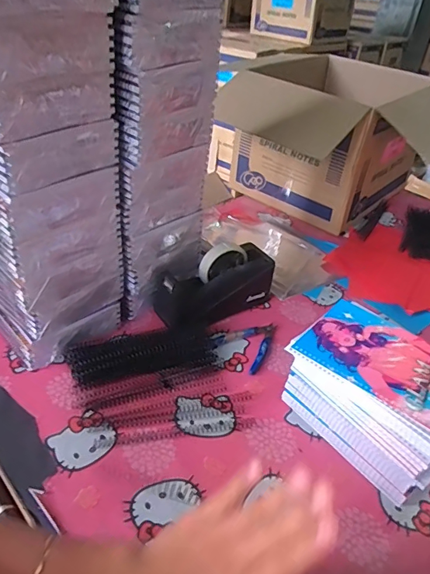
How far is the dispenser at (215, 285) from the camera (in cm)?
75.2
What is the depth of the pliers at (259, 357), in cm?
71.7
